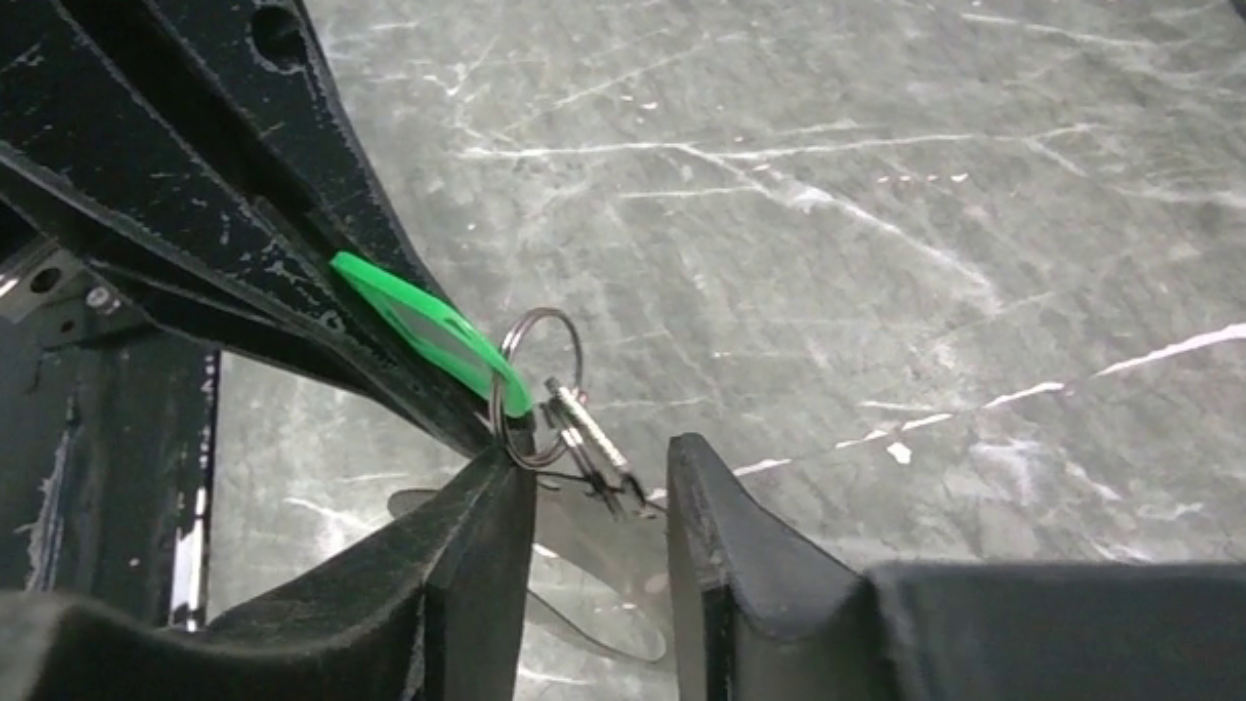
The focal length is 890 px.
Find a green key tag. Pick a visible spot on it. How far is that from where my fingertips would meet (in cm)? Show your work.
Where the fingertips would meet: at (602, 454), depth ≈ 14.9 cm
Green key tag: at (437, 331), depth ≈ 13.7 cm
Ahead = object depth − fingertip depth = 13.7 − 14.9 = -1.2 cm
Right of the fingertips ≈ -2.5 cm
Down from the fingertips ≈ -2.0 cm
Distance = √(ahead² + right² + down²) = √((-1.2)² + (-2.5)² + (-2.0)²) = 3.4 cm
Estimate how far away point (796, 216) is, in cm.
37.0
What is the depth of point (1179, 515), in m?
0.280
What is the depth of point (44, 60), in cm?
10.9
